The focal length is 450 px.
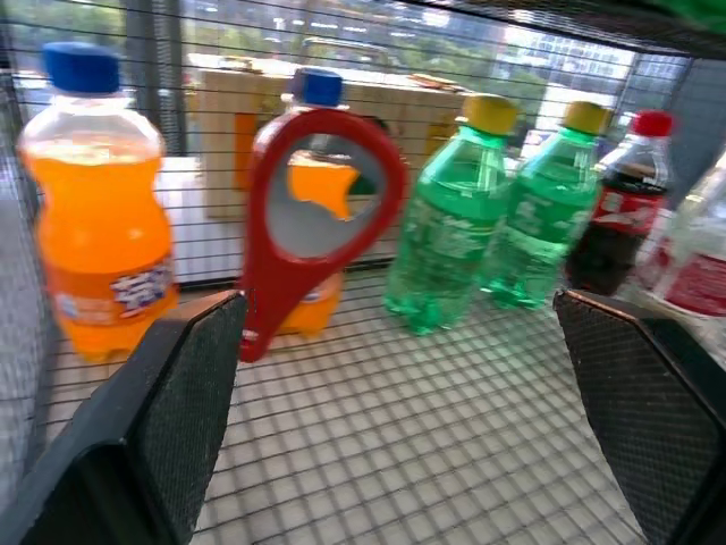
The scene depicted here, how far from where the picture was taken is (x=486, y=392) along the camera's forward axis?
0.275 meters

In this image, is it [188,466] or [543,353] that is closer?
[188,466]

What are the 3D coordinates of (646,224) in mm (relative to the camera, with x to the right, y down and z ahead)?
(234, -38, 371)

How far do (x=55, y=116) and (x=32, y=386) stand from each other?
129 mm

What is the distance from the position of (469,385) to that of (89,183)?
23.2cm

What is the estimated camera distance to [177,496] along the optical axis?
64 millimetres

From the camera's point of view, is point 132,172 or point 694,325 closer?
point 132,172

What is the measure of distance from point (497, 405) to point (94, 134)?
0.825 feet

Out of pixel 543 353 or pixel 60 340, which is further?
pixel 543 353

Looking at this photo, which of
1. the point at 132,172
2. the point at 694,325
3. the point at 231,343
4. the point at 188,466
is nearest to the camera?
the point at 188,466

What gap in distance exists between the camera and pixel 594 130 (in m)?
0.316

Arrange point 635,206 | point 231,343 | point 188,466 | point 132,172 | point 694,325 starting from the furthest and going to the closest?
point 635,206, point 694,325, point 132,172, point 231,343, point 188,466

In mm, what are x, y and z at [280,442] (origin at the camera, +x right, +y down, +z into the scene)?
(-42, 85, 221)

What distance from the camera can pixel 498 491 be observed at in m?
0.216

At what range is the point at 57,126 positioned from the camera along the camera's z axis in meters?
0.189

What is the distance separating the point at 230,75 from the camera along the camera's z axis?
0.370 meters

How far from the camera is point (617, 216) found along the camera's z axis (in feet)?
1.229

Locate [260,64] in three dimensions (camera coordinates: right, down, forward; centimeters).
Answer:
(-9.3, -18.2, 39.2)

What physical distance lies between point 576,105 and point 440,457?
25.8 cm

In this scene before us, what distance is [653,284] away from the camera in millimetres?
276

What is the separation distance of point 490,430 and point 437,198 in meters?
0.142

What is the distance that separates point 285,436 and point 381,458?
0.049 meters

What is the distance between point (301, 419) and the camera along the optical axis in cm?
23.5
